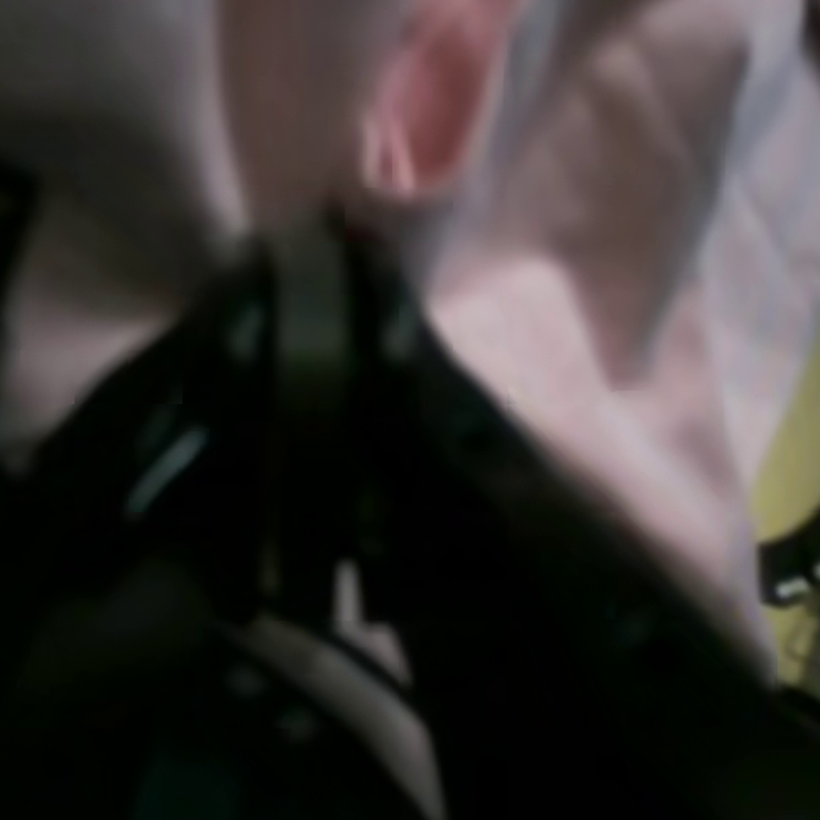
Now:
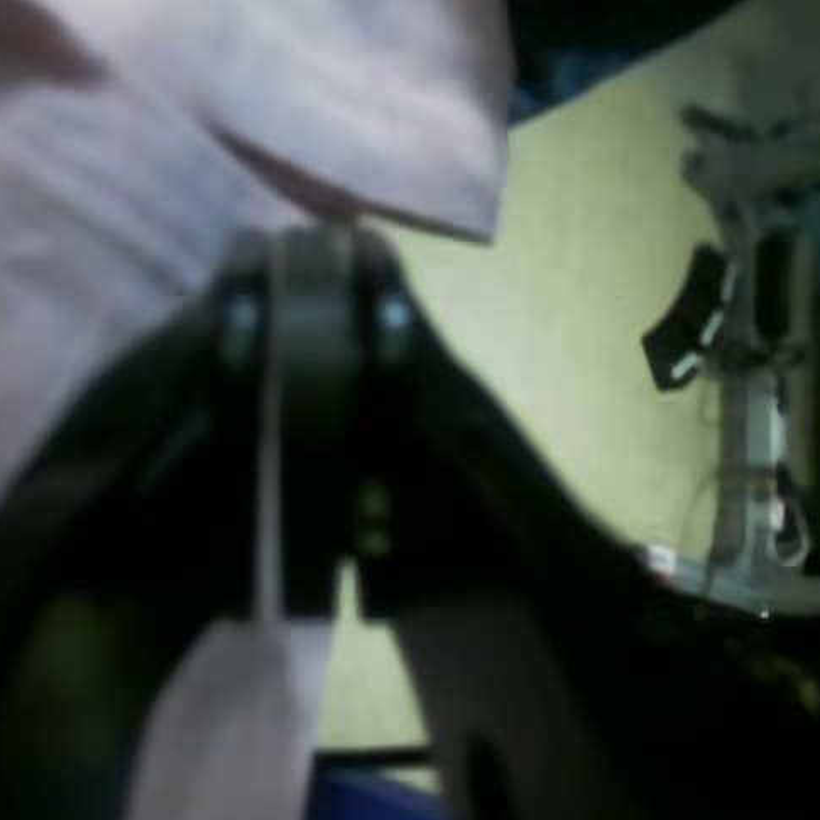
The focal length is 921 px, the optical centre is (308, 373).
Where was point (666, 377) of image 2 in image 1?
[771, 591]
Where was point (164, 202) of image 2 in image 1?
[810, 83]
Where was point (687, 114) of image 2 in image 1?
out of view
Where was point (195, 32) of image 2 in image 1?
out of view
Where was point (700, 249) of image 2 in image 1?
out of view
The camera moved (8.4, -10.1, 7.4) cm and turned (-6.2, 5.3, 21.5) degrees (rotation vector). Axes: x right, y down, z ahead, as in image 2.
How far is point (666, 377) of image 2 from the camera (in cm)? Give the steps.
Match in image 1: (771, 591)
Lens distortion: small
Corrected for the turn = (771, 591) rotated by (6.2, -5.3, -21.5) degrees = (693, 325)
Parallax in y = 325 - 377 = -52 px
Pixels from centre = 325 - 373 = -48 px
Depth = (focal length * move down - pixels from centre * move ahead) / parallax = (921 * (-10.1) - (-48) * 7.4) / (-52) = (-9302.1 - (-355.2)) / (-52) = -8946.9 / (-52) = 172.1 cm
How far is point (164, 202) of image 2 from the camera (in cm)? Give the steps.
Match in image 1: (810, 83)
Lens distortion: small
Corrected for the turn = (810, 83) rotated by (6.2, -5.3, -21.5) degrees = (570, -168)
Parallax in x = 570 - 164 = 406 px
Pixels from centre = 570 - 308 = 262 px
Depth = (focal length * move right - pixels from centre * move ahead) / parallax = (921 * 8.4 - 262 * 7.4) / 406 = (7736.4 - 1938.8) / 406 = 5797.6 / 406 = 14.3 cm
